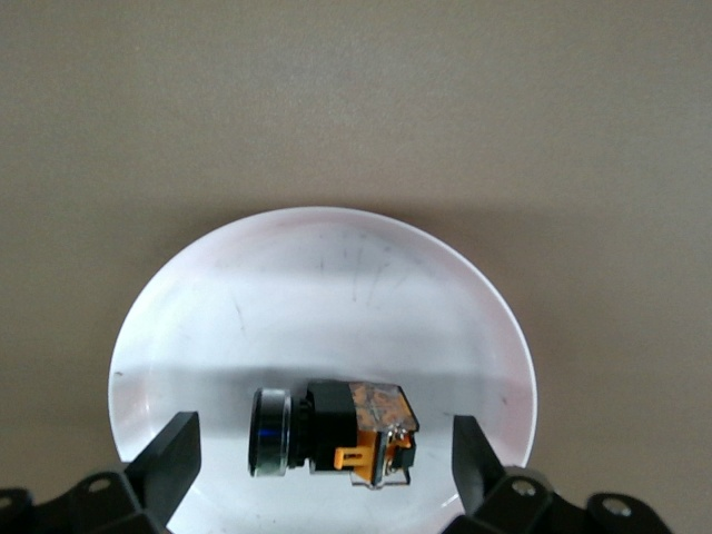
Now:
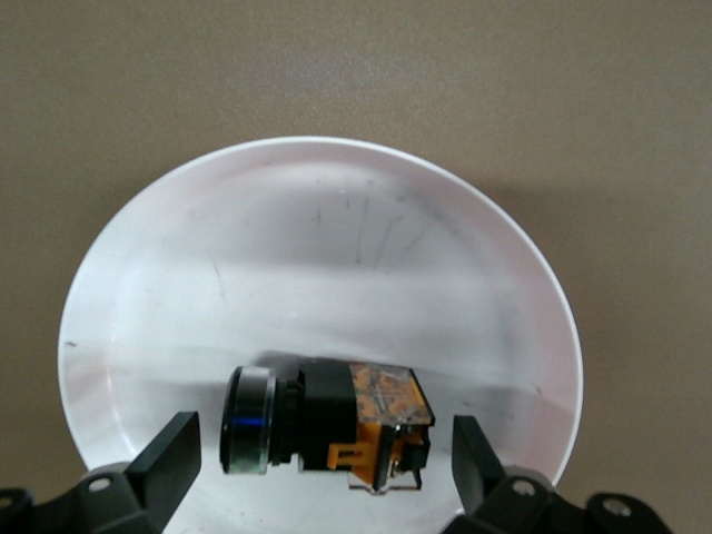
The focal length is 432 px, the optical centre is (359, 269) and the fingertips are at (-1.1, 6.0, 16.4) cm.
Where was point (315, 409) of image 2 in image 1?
[323, 421]
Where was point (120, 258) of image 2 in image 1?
[160, 302]
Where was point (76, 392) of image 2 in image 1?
[121, 413]
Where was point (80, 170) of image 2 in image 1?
[125, 229]
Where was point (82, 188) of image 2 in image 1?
[126, 243]
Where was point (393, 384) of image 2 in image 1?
[385, 399]
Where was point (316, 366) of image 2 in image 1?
[322, 386]
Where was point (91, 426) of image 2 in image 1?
[132, 442]
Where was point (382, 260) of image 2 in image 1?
[373, 298]
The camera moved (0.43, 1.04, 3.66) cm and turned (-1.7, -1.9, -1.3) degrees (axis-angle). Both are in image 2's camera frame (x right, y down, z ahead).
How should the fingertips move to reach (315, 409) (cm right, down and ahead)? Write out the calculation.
Same point in image 1: (323, 421)
Lens distortion: small
Without the rotation = (323, 421) rotated by (1.7, 1.9, 1.3) degrees = (334, 406)
Shift in x = 334 - 315 = 19 px
Pixels from centre = 334 - 359 = -25 px
Depth = (focal length * move right - pixels from centre * move ahead) / shift = (432 * 0.43 - (-25) * 3.66) / 19 = (185.76 - (-91.5)) / 19 = 277.26 / 19 = 14.6 cm
Right of the camera = (x - centre x) * depth / focal length = (315 - 359) * 14.6 / 432 = -1.5 cm
Down from the camera = (y - centre y) * depth / focal length = (409 - 269) * 14.6 / 432 = 4.7 cm
Offset = (right, down, depth) - fingertips = (-1.5, 4.7, 14.6) - (-1.1, 6.0, 16.4) = (-0.4, -1.3, -1.8) cm
Between the fingers? maybe
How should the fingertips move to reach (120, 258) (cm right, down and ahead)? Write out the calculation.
Same point in image 1: (160, 302)
Lens distortion: small
Without the rotation = (160, 302) rotated by (1.7, 1.9, 1.3) degrees = (177, 284)
Shift in x = 177 - 120 = 57 px
Pixels from centre = 177 - 359 = -182 px
Depth = (focal length * move right - pixels from centre * move ahead) / shift = (432 * 0.43 - (-182) * 3.66) / 57 = (185.76 - (-666.12)) / 57 = 851.88 / 57 = 14.9 cm
Right of the camera = (x - centre x) * depth / focal length = (120 - 359) * 14.9 / 432 = -8.2 cm
Down from the camera = (y - centre y) * depth / focal length = (258 - 269) * 14.9 / 432 = -0.4 cm
Offset = (right, down, depth) - fingertips = (-8.2, -0.4, 14.9) - (-1.1, 6.0, 16.4) = (-7.1, -6.4, -1.5) cm
Between the fingers? no
